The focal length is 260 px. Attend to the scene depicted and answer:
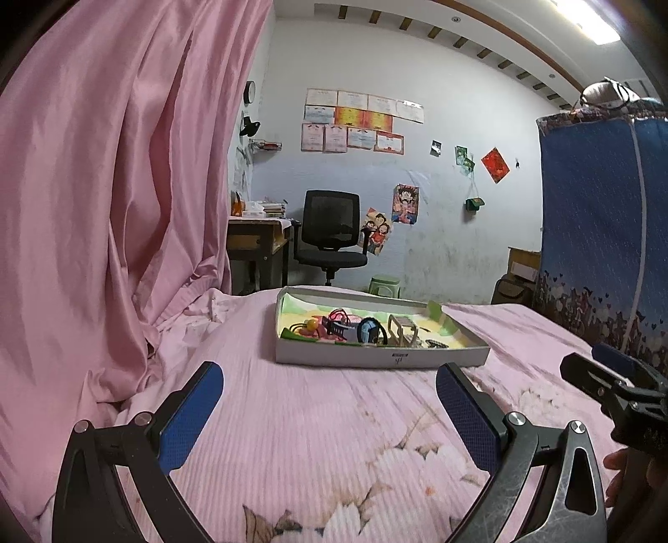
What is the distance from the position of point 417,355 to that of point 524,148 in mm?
3319

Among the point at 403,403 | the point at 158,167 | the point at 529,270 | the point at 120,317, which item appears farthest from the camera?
the point at 529,270

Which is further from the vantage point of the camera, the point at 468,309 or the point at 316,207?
the point at 316,207

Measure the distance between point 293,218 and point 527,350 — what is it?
6.535 ft

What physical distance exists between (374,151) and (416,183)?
47.8 cm

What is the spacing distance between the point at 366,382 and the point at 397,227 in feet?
6.962

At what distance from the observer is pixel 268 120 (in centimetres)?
186.9

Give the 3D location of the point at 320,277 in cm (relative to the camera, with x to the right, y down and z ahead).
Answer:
(-9.0, -11.7, 225.8)

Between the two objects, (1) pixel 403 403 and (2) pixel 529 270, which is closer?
(1) pixel 403 403

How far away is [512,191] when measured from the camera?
217.5 centimetres

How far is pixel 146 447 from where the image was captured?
0.049 metres

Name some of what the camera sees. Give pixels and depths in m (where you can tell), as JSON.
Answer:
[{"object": "shallow grey box", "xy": [376, 358], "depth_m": 0.317}, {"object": "pink curtain", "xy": [105, 209]}, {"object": "black office chair", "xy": [332, 234], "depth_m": 1.977}, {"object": "black band", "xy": [368, 331]}, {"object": "yellow-bead hair tie", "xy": [310, 323]}, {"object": "wooden desk", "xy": [254, 238], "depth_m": 1.046}]

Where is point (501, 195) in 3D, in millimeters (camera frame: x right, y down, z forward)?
(1843, -1031, 2183)

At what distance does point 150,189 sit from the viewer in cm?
39.7

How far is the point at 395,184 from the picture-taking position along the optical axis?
2.112 m

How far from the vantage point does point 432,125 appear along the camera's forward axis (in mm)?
1969

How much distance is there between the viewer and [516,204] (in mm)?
2215

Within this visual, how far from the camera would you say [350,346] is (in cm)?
30.7
